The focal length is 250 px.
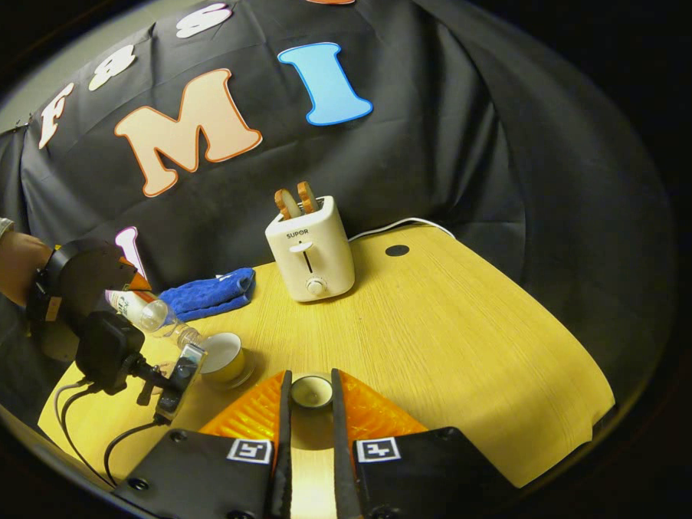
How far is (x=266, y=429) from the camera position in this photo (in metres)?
0.074

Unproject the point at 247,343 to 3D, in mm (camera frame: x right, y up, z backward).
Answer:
(-167, -164, -374)

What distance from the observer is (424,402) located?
0.207 m

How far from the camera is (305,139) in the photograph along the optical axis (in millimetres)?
558

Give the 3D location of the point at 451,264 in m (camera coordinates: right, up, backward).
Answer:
(0.210, -0.008, -0.455)

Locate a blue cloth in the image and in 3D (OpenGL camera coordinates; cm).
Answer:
(208, 293), at (-34.5, -9.7, -54.2)

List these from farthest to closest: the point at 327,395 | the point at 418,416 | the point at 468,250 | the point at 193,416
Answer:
1. the point at 468,250
2. the point at 193,416
3. the point at 418,416
4. the point at 327,395

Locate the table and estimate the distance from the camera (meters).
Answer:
[472,347], 0.259 meters

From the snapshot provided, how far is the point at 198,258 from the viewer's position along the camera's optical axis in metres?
0.692

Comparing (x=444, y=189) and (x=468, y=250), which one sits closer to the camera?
(x=468, y=250)

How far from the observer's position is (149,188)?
53.1 centimetres

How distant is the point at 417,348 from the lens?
288 mm

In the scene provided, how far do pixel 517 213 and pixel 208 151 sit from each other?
89.9 cm

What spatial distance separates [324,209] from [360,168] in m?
0.242

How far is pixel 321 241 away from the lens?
395 mm

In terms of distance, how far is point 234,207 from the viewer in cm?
63.0

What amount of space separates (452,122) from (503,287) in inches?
19.15

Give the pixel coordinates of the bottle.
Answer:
(158, 316)

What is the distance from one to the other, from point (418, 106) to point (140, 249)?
38.99 inches

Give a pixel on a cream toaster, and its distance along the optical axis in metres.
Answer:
[311, 251], 0.400 metres

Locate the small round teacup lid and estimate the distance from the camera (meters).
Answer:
(311,391), 0.122 meters

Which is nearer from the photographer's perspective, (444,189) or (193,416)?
(193,416)
